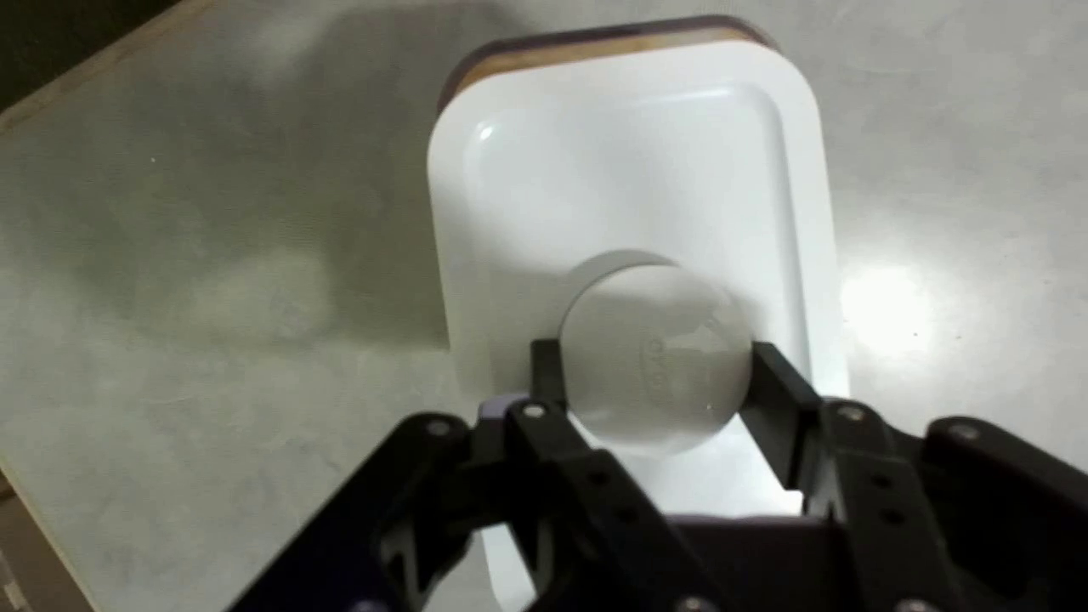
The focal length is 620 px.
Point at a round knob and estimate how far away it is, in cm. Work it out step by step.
Location: (655, 320)
Endpoints: (647, 454), (661, 266)
Apparent size = sqrt((661 - 647)**2 + (454 - 266)**2) = 189 px
Physical size ~ 5.3 cm
Distance = focal length * physical size / apparent size = 620 * 5.3 / 189 = 17.4 cm
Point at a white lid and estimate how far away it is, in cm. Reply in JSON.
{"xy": [630, 187], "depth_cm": 17.6}
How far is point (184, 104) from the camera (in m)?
0.34
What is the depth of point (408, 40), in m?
0.33
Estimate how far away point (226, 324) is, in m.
0.38
